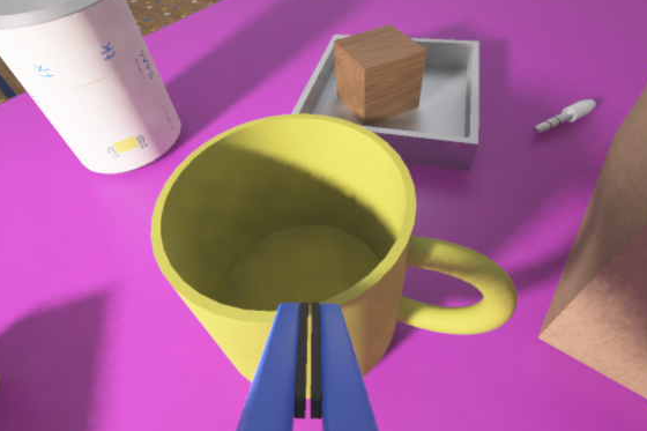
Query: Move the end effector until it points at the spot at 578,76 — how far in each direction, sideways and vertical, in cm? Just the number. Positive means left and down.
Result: (-20.2, -6.7)
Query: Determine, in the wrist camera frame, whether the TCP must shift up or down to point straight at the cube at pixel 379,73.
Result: up
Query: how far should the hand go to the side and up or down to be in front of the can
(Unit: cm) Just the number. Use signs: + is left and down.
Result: (12.3, -6.8)
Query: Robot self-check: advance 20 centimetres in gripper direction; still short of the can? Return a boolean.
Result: false
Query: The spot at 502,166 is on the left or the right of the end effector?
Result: right
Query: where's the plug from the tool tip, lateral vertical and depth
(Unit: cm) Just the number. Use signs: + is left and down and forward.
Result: (-16.6, -4.0, 16.2)
